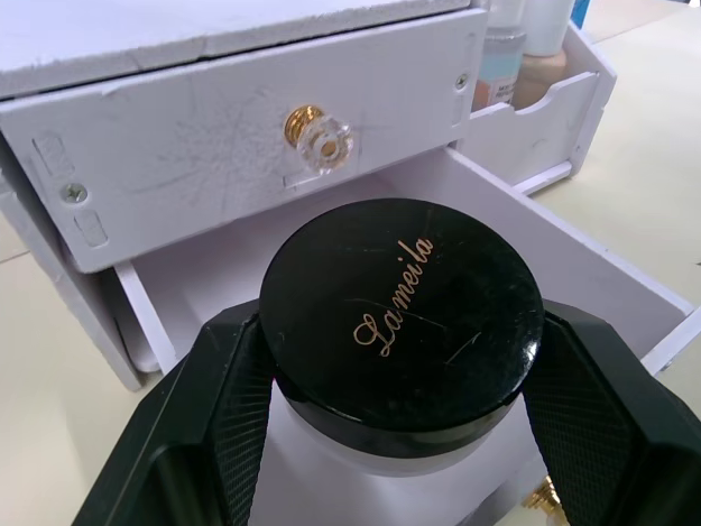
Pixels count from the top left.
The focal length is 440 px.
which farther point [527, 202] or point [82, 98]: Point [527, 202].
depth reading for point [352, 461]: 0.08 metres.
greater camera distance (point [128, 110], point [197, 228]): Point [197, 228].
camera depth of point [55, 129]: 0.10 metres.
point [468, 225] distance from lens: 0.09 metres.
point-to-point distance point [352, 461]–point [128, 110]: 0.10 metres.
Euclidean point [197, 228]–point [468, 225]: 0.08 metres.
